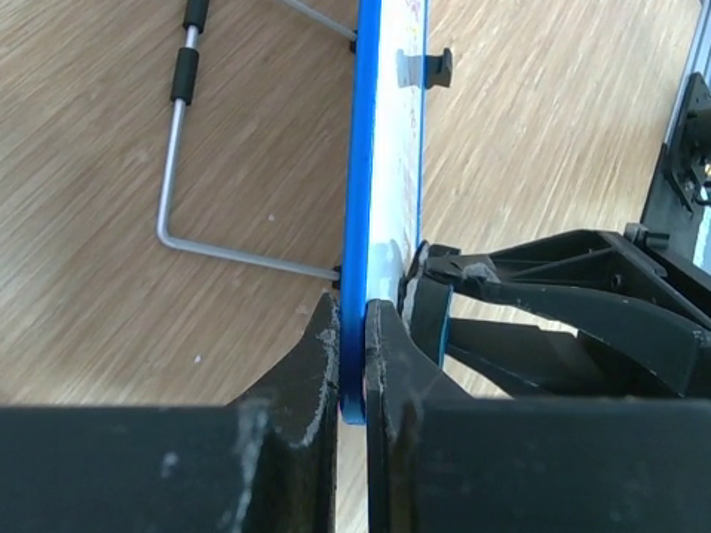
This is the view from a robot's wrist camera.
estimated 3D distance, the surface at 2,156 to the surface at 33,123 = 19 mm.
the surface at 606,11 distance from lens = 594 mm.
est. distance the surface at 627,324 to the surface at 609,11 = 527 mm.
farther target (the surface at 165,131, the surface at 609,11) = The surface at 609,11.
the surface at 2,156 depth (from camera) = 232 mm.
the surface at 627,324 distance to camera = 199 mm.
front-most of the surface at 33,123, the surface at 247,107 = The surface at 33,123.
